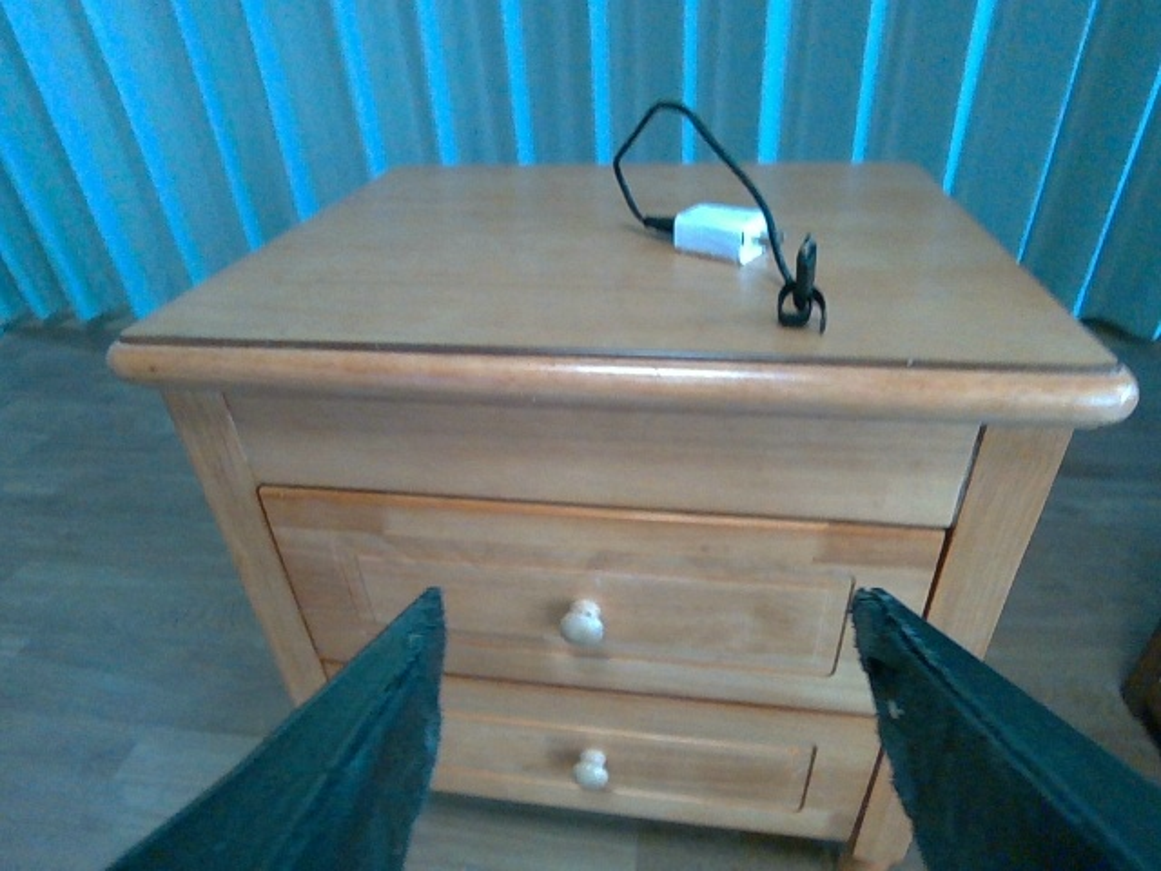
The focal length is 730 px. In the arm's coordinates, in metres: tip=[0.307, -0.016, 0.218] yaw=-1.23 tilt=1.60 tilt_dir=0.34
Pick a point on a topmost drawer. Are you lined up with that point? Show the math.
Topmost drawer: at (599, 590)
Where the gripper would land, going straight down: below the image
Gap right in the image ≈ -0.010 m
Gap up in the image ≈ 0.243 m
Image right, in the arm's axes = (cos(yaw), sin(yaw)) = (cos(-1.23), sin(-1.23)) = (0.334, -0.942)
Image up, in the arm's axes = (-sin(yaw), cos(yaw)) = (0.942, 0.334)
Move = gap right * image right + gap up * image up = -0.010 * (0.334, -0.942) + 0.243 * (0.942, 0.334) = (0.226, 0.091) m
Target = tip + move = (0.307, -0.016) + (0.226, 0.091) = (0.533, 0.075) m
Distance to move = sqrt(0.226^2 + 0.091^2) = 0.244 m
Lined up (within 0.02 m)? 0.244 >= 0.02, so no
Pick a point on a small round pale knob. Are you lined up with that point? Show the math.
Small round pale knob: at (581, 625)
Where the gripper would land, going straight down: below the image
Gap right in the image ≈ -0.021 m
Gap up in the image ≈ 0.227 m
Image right, in the arm's axes = (cos(yaw), sin(yaw)) = (cos(-1.23), sin(-1.23)) = (0.334, -0.942)
Image up, in the arm's axes = (-sin(yaw), cos(yaw)) = (0.942, 0.334)
Move = gap right * image right + gap up * image up = -0.021 * (0.334, -0.942) + 0.227 * (0.942, 0.334) = (0.207, 0.096) m
Target = tip + move = (0.307, -0.016) + (0.207, 0.096) = (0.514, 0.080) m
Distance to move = sqrt(0.207^2 + 0.096^2) = 0.228 m
Lined up (within 0.02 m)? 0.228 >= 0.02, so no
